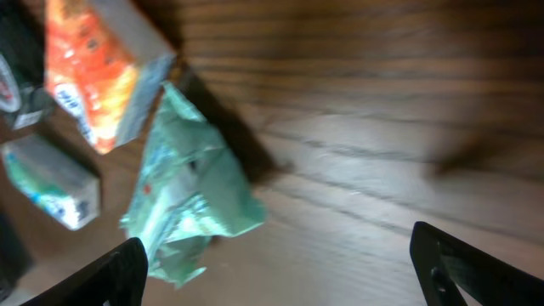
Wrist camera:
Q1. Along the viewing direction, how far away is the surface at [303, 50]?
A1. 10.6 cm

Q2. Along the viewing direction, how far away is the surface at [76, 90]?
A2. 13.5 cm

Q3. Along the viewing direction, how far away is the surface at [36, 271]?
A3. 49.9 cm

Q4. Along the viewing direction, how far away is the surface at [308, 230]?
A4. 14.7 cm

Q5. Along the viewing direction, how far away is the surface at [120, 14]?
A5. 11.5 cm

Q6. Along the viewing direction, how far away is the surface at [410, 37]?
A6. 8.9 cm

